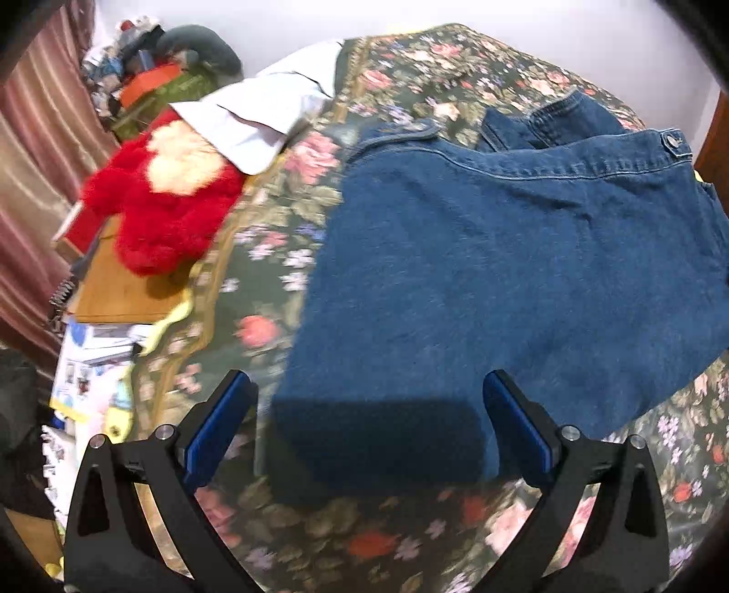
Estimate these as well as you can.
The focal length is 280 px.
the spot at pixel [302, 283] distance from viewpoint: 0.152 metres
the spot at pixel [336, 147] distance from viewpoint: 0.226 metres
the spot at pixel [510, 405] distance from viewpoint: 0.082 metres
the spot at pixel [148, 174] distance from viewpoint: 0.235 metres
